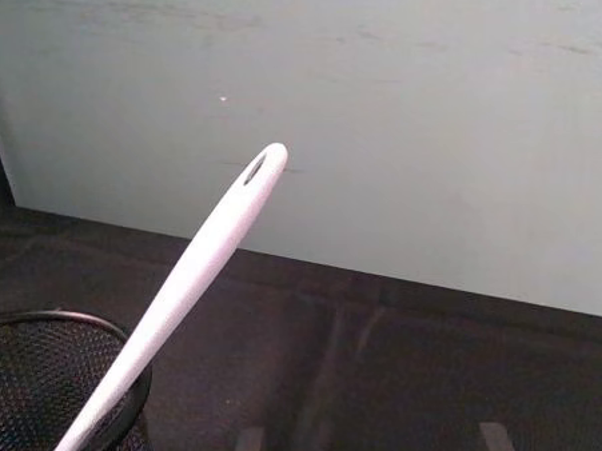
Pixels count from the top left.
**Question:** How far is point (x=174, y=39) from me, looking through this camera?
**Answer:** 709 millimetres

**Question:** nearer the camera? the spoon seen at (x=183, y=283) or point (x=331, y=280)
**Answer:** The spoon seen at (x=183, y=283)

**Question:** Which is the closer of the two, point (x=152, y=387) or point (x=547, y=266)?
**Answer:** Point (x=152, y=387)

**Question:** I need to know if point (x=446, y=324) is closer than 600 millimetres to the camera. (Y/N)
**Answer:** Y

